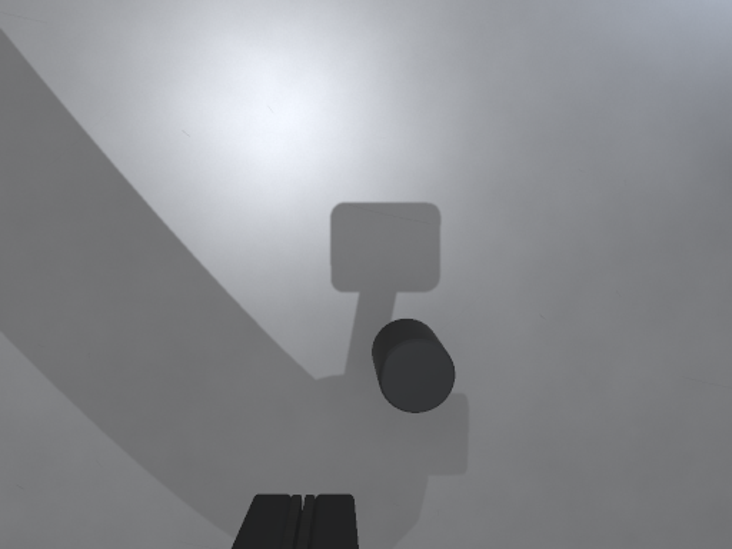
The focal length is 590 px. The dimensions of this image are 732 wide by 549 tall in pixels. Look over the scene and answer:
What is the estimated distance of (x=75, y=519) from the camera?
0.277 meters

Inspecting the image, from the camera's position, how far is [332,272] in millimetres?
266

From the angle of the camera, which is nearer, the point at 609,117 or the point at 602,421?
the point at 609,117

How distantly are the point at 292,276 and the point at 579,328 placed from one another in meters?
0.136

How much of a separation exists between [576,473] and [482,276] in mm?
111

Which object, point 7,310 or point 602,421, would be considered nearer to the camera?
point 7,310

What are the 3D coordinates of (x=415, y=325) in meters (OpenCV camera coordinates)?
(0.022, 0.022, 0.259)

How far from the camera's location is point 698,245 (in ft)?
0.904

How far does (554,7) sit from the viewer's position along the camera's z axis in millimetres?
254

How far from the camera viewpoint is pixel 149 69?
0.247 meters

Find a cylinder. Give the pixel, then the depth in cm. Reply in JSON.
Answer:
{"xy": [412, 366], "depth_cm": 23.8}

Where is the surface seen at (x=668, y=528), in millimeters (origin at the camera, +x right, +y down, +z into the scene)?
(153, 128, 299)

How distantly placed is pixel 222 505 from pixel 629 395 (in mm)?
202

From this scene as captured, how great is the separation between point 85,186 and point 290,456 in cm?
15.2

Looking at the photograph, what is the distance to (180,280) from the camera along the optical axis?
0.860 feet

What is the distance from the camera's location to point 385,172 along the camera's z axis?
0.260 meters

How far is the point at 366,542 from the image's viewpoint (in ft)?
0.948
